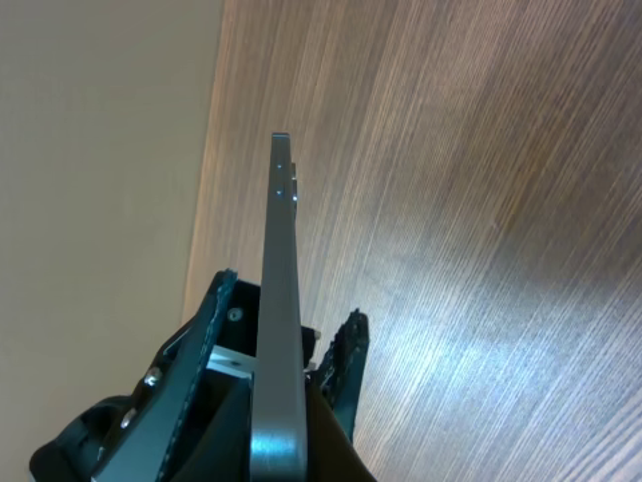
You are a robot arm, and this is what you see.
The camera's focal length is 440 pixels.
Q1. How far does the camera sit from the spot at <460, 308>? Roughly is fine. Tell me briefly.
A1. Depth: 15 inches.

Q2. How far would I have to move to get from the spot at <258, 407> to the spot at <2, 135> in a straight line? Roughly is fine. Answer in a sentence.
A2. The distance is about 18 inches.

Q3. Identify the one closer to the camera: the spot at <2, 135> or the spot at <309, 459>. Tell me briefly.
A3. Closer: the spot at <309, 459>

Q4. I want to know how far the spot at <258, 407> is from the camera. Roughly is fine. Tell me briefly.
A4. Close to 3 inches.

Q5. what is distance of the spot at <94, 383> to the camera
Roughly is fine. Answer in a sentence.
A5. I'd estimate 25 inches.

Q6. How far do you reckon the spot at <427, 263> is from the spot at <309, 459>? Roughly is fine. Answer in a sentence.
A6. That's roughly 14 inches.

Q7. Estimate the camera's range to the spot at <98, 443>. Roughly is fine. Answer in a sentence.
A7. The depth is 9 inches.

